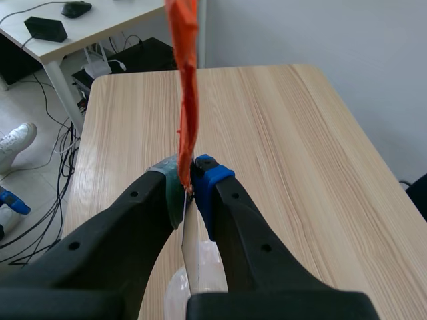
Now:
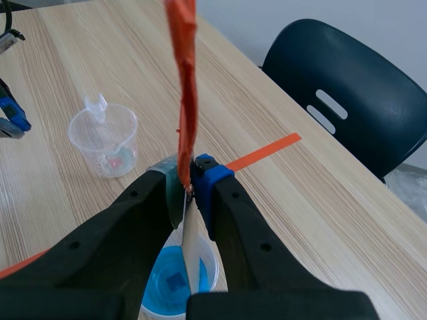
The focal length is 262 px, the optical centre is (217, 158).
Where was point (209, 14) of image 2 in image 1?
[346, 85]
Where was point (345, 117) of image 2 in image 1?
out of view
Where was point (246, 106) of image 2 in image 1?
[390, 271]
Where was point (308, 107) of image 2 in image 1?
out of view
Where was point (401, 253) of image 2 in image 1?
out of view
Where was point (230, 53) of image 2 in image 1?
[377, 171]
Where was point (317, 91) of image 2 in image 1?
out of view
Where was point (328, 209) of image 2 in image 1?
out of view
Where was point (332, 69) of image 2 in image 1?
out of view
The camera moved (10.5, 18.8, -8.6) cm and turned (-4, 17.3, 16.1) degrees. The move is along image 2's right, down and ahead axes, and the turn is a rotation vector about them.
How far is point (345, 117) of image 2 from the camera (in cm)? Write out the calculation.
Match in image 1: out of view, so can't triangulate
Depth ≈ 64.9 cm
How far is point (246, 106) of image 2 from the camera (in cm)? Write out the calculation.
Match in image 1: (390, 271)
Lens distortion: small
Corrected for the turn = (390, 271) rotated by (4, -17.3, -16.1) degrees = (309, 202)
Disparity in y = 202 − 106 = 96 px
Pixels from centre = 202 − 158 = 44 px
Depth = (focal length × move down − pixels from centre × move ahead) ÷ disparity = (262 × 18.8 − 44 × (-8.6)) ÷ 96 = (4925.6 − (-378.4)) ÷ 96 = 5304 ÷ 96 = 55.2 cm
